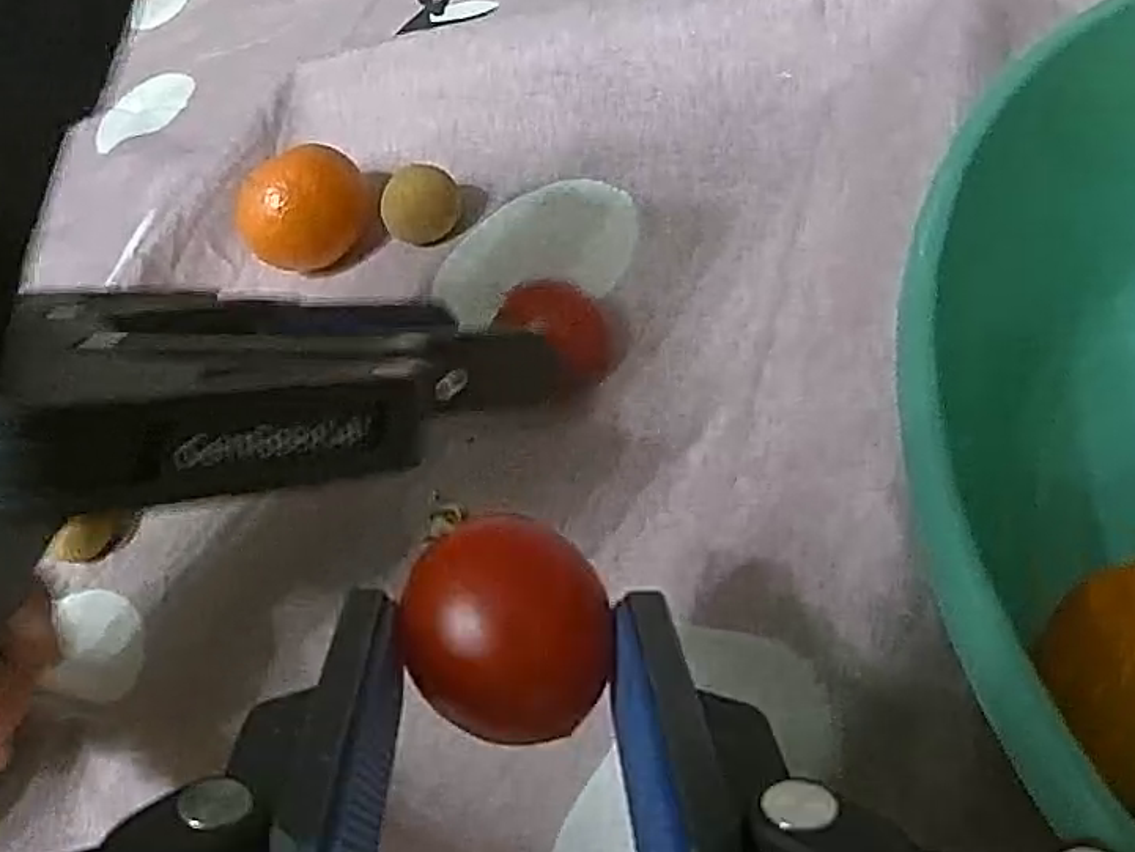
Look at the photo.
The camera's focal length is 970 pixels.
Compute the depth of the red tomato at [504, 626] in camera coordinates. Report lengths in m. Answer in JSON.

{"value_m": 0.109}

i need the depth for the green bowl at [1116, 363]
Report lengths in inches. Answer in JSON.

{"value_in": 6.8}

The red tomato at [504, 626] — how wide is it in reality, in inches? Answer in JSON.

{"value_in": 1.0}

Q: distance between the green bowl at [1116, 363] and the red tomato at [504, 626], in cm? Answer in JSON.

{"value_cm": 14.4}

